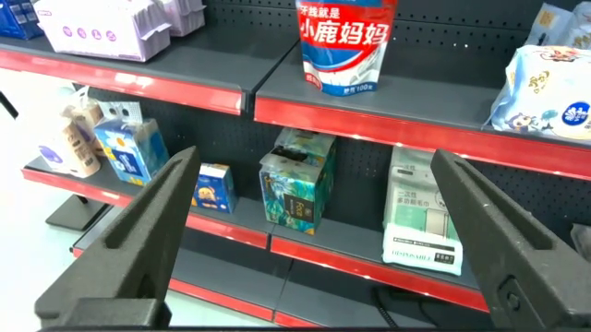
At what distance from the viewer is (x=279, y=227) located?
0.756m

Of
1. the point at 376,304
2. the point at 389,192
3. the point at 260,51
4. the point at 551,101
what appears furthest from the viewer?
the point at 376,304

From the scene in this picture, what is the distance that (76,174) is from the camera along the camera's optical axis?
0.836 metres

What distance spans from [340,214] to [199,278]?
20.55 inches

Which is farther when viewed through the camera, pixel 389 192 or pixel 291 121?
pixel 389 192

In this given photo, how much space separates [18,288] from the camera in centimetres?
103.1

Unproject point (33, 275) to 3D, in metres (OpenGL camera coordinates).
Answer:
(-0.923, -0.367, -1.064)

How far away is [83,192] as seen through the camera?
0.831 metres

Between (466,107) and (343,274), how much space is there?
73.1 cm

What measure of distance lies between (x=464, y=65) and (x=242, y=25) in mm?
483

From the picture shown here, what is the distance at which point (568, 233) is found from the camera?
73.6 cm

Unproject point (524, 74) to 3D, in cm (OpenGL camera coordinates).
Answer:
(28.2, 12.0, -37.1)

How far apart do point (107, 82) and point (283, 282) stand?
75.6 cm

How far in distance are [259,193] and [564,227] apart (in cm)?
76.9

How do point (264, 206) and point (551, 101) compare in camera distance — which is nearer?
point (551, 101)

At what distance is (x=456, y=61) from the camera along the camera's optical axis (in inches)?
23.06

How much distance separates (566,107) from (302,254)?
0.548 meters

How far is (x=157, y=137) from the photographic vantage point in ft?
2.584

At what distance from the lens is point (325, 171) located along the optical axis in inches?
27.16

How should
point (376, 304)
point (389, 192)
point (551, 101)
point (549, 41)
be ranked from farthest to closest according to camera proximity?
point (376, 304), point (389, 192), point (549, 41), point (551, 101)

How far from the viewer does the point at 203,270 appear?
1002 millimetres

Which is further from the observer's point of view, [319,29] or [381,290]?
[381,290]

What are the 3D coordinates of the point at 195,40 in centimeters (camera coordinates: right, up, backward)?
(-21.5, 28.1, -64.6)
